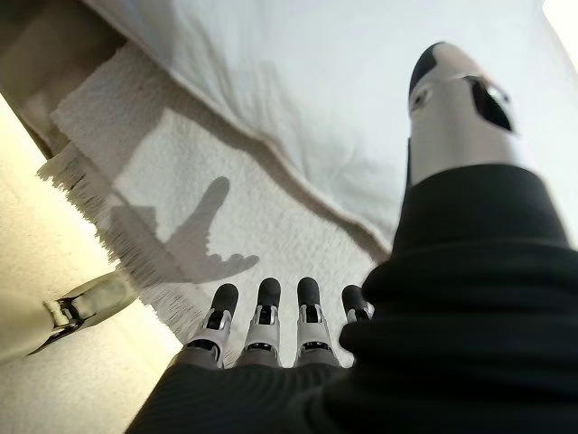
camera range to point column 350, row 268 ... 10.3 inches
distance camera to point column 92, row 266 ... 18.0 inches
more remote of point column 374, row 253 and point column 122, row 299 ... point column 122, row 299
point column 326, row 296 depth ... 10.5 inches
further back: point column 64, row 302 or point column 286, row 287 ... point column 64, row 302
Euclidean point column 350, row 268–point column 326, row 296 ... 1.4 inches
